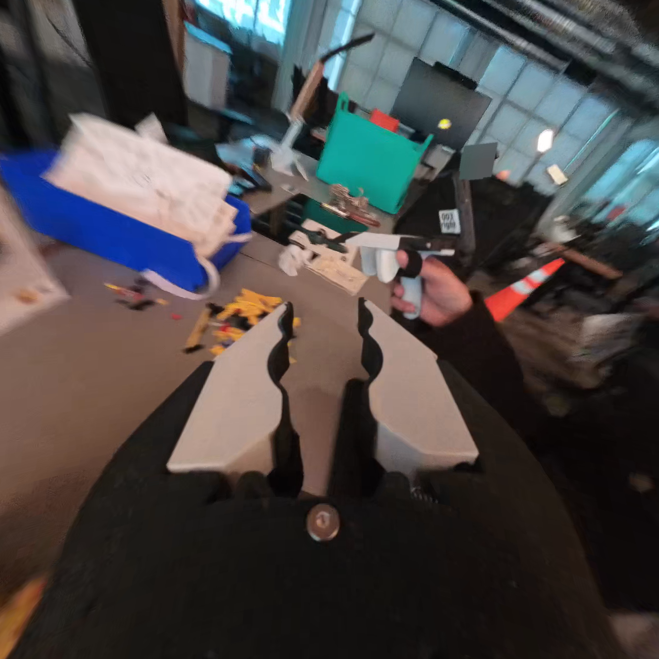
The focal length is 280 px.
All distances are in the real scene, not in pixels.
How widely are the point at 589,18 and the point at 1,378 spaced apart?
638.1 cm

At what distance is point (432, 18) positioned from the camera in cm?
496.0

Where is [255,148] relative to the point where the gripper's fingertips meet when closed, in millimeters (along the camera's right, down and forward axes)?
(-285, -681, 911)

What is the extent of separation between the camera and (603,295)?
3.35 m

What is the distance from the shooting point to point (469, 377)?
1.226 ft

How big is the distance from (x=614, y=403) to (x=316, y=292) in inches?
19.44

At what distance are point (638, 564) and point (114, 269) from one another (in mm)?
730

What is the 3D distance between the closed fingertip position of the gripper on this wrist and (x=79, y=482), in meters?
0.30

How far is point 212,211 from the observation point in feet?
1.59

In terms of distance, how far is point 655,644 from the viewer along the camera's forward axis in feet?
0.78

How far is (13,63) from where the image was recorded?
5.668 ft

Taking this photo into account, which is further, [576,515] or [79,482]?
[576,515]

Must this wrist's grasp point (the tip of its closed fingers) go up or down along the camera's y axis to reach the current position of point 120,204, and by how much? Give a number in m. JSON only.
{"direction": "up", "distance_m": 0.184}

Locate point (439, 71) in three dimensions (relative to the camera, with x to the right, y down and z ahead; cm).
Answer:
(193.9, -453.9, 485.9)

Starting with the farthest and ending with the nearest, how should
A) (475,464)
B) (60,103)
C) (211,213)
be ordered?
(60,103)
(211,213)
(475,464)

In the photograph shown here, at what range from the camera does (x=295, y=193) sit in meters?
1.01

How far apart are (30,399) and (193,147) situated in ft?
2.57

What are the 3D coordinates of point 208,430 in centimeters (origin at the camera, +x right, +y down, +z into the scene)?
(-3.1, 2.6, 7.0)

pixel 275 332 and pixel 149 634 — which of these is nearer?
pixel 149 634

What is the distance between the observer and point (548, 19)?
12.758 ft

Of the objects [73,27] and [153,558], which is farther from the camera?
[73,27]

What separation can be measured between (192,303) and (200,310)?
1.9cm

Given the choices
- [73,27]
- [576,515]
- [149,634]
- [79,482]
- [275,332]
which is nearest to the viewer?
[149,634]

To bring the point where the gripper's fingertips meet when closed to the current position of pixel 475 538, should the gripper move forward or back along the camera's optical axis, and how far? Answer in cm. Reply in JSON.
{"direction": "back", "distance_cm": 10.5}

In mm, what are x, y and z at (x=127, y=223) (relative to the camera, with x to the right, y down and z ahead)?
(-292, -153, 400)

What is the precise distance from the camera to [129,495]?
0.06 metres

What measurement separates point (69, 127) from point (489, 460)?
3261mm
